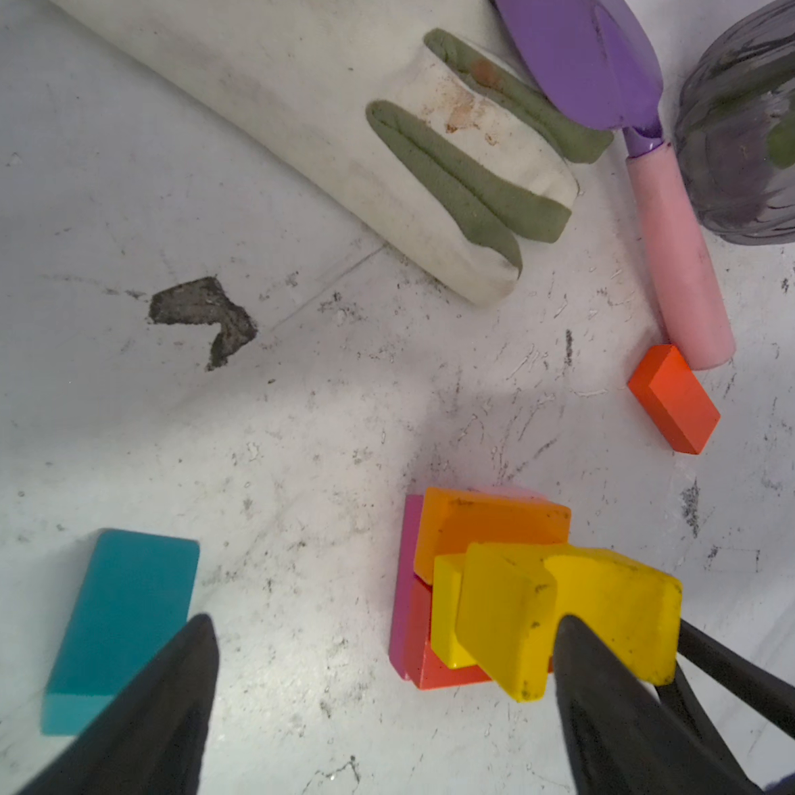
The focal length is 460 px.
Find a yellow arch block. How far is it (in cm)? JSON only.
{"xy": [526, 585], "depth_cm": 11.6}
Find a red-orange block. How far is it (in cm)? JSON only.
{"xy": [670, 393], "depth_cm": 22.0}
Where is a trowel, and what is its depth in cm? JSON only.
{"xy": [580, 38], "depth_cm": 17.3}
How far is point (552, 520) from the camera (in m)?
0.171
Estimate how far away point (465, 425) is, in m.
0.190
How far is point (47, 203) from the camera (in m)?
0.132
